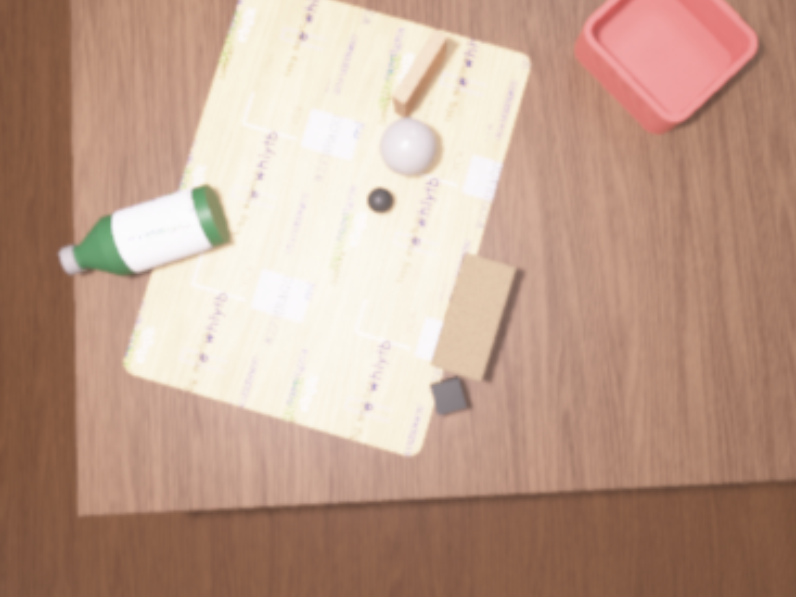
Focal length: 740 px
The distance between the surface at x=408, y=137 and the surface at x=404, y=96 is 4.3 centimeters.
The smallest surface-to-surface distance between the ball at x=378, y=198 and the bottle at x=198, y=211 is 15.4 centimeters.
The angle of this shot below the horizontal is 88°.
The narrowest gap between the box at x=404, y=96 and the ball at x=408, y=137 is 0.7 centimeters.
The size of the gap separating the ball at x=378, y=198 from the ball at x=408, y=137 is 2.0 centimeters.
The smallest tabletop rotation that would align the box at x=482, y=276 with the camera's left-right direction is 72°.
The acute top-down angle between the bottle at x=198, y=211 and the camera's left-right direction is 18°.
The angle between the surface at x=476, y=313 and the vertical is 90°.
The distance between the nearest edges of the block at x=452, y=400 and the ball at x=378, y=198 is 19.1 centimeters.
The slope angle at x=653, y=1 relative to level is 0°.
